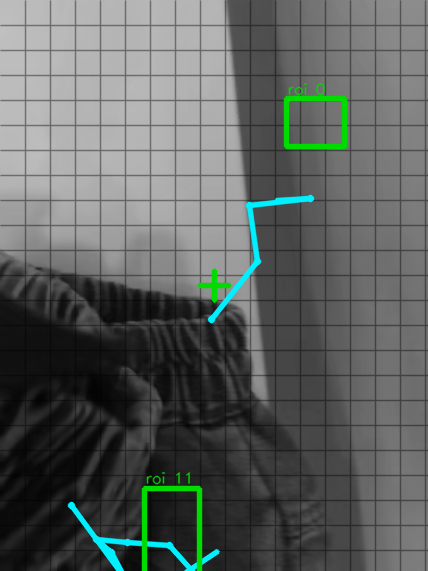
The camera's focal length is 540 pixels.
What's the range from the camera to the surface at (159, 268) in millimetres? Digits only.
240

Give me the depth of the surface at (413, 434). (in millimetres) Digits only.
266

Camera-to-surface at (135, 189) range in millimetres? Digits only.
239

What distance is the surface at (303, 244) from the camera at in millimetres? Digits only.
261

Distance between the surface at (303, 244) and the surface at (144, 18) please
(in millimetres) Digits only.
124

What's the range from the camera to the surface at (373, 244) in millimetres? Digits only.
266

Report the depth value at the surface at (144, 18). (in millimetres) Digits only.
243

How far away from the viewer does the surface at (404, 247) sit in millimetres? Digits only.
266

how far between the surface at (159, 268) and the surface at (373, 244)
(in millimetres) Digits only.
106

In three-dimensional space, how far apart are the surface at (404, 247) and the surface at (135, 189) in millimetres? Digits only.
132

